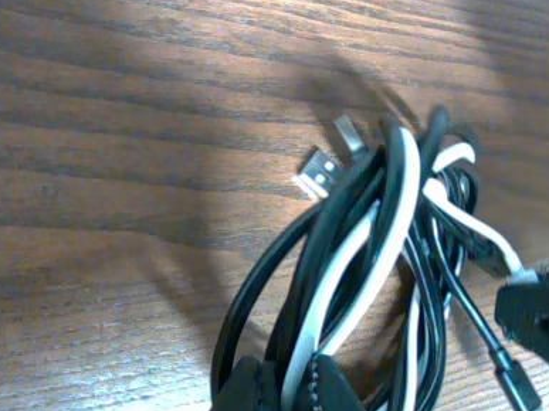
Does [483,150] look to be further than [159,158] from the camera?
Yes

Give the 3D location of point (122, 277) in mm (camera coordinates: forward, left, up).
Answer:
(136, 44, -21)

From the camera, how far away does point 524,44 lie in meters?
0.22

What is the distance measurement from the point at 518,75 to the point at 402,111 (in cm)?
7.5

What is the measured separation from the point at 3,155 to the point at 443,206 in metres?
0.14

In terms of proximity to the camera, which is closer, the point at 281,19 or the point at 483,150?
the point at 281,19

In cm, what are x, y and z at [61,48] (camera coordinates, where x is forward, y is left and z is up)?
(13.5, 6.1, 4.5)

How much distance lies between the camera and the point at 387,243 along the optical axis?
94mm

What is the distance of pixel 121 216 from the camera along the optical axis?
13.7 centimetres

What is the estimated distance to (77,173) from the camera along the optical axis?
0.438 ft

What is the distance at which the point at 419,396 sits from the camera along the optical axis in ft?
0.52

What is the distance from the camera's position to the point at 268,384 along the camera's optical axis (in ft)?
0.27

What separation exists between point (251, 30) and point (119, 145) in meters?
0.06

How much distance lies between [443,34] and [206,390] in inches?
6.74

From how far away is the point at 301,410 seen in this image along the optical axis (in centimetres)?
8.3

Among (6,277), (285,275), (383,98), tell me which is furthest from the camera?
(383,98)

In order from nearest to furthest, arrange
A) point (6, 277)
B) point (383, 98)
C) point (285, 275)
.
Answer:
point (6, 277) < point (285, 275) < point (383, 98)

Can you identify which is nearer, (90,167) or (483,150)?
(90,167)

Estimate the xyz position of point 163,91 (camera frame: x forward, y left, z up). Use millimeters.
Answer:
(146, 35, 36)

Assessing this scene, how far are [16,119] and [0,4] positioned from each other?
0.03m

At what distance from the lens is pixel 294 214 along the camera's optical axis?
0.16 metres

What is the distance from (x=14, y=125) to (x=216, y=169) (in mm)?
58

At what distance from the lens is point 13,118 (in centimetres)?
12.8
